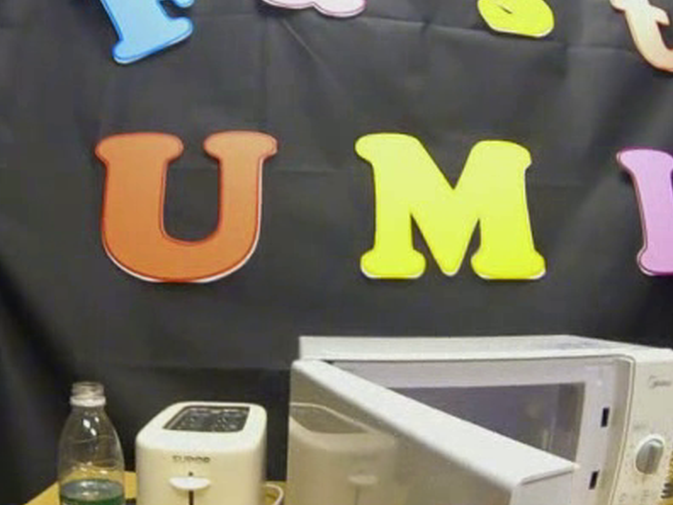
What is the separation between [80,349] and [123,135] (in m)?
0.42

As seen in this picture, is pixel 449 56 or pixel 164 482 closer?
pixel 164 482

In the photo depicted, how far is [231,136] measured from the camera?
898mm

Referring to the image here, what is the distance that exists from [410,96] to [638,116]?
1.683ft

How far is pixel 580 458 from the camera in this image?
1.538ft

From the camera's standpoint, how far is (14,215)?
756 millimetres

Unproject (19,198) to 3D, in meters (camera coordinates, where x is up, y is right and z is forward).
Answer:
(0.112, -0.503, 0.765)

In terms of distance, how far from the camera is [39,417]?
0.74 m

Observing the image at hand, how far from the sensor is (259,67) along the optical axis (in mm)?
935

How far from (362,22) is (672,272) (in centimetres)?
80.7

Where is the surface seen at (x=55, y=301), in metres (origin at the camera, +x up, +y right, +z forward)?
(-0.082, -0.437, 0.762)

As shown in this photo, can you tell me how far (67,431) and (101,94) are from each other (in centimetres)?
71.9

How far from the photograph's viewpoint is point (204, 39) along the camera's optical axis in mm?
926

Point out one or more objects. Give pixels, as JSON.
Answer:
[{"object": "microwave", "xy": [524, 425]}]

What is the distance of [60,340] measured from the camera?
756mm

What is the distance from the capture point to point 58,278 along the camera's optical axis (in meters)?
0.77

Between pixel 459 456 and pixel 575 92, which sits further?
pixel 575 92

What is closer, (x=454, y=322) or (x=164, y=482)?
(x=164, y=482)
